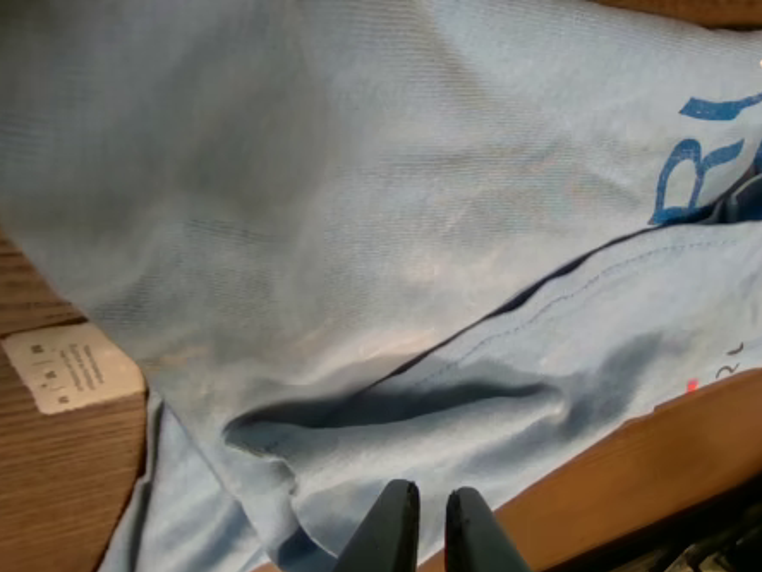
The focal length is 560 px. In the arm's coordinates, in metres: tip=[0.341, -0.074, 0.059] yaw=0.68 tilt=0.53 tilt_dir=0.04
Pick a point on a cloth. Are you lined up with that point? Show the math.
Cloth: pixel (362, 200)
Going straight down, the gripper lands at: (319, 274)
Error right in the image ≈ 0.014 m
Error up in the image ≈ 0.017 m
Image right, in the arm's axes = (cos(yaw), sin(yaw)) = (cos(0.68), sin(0.68)) = (0.778, 0.629)
Image up, in the arm's axes = (-sin(yaw), cos(yaw)) = (-0.629, 0.778)
Move = error right × image right + error up × image up = 0.014 × (0.778, 0.629) + 0.017 × (-0.629, 0.778) = (0.000, 0.022) m
Goal = tip + move = (0.341, -0.074) + (0.000, 0.022) = (0.341, -0.052) m
Length of the move = √(0.000² + 0.022²) = 0.022 m
Lined up (within 0.02 m)? 0.022 ≥ 0.02, so no
